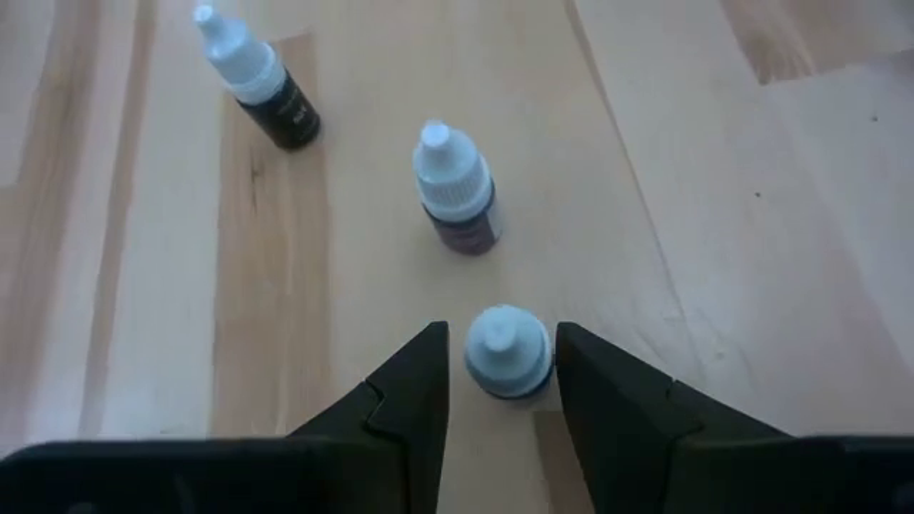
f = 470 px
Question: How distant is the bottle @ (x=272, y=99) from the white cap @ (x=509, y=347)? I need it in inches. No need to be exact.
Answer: Somewhere around 4 inches.

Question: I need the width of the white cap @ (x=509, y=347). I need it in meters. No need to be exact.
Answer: I'd say 0.02 meters.

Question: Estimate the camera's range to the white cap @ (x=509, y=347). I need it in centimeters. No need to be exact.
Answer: Looks like 9 centimeters.

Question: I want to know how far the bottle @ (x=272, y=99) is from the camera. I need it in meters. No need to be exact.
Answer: I'd say 0.14 meters.

